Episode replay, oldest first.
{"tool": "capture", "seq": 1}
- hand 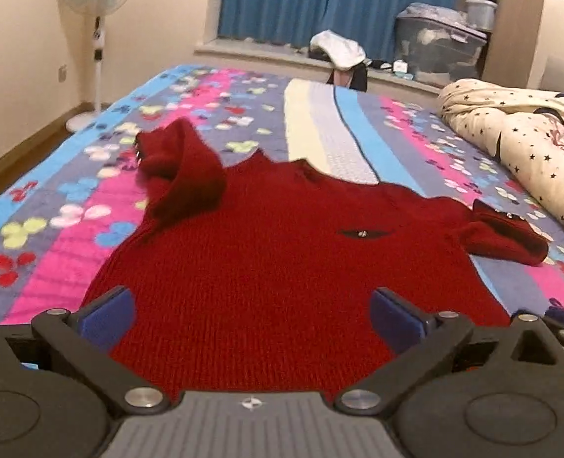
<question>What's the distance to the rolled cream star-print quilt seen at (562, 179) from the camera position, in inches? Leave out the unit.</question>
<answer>32.1</answer>
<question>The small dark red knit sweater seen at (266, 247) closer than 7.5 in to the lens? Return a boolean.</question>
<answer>False</answer>
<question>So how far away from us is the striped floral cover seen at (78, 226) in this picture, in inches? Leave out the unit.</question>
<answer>17.3</answer>
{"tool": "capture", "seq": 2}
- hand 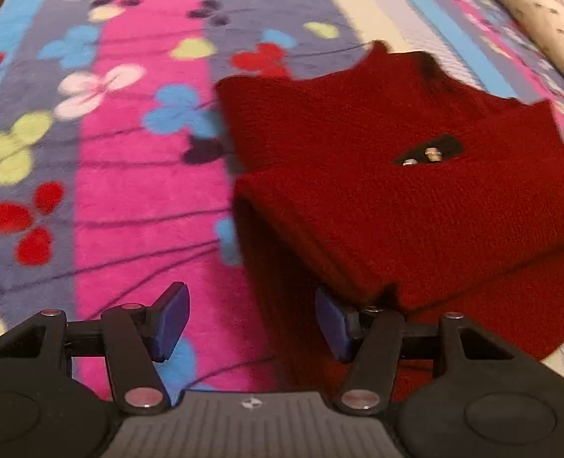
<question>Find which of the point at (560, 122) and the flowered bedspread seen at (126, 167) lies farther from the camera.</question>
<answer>point at (560, 122)</answer>
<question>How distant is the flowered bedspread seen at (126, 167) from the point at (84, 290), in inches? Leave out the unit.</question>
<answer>3.8</answer>
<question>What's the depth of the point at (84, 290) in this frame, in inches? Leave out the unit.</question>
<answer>7.8</answer>
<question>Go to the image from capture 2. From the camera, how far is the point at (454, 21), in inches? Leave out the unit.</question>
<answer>24.1</answer>
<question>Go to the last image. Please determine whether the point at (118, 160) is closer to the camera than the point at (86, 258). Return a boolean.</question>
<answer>False</answer>
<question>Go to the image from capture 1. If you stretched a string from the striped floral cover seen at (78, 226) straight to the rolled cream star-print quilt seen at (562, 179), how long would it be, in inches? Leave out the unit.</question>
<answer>45.2</answer>
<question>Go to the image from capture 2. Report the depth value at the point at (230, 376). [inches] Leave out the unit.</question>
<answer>7.8</answer>
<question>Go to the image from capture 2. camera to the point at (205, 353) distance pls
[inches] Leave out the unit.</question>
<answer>7.9</answer>
